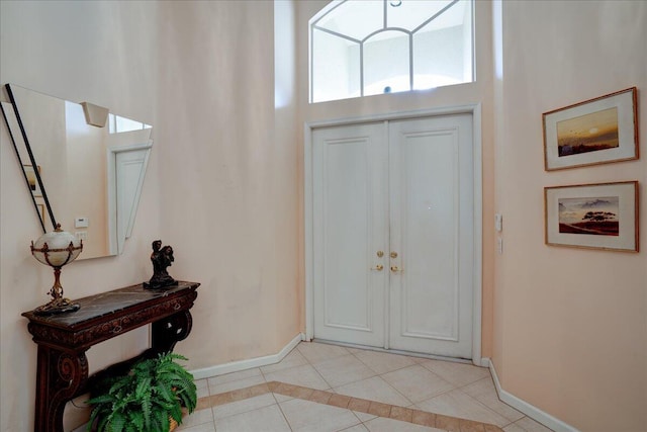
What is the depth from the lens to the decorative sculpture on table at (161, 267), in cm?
232.2
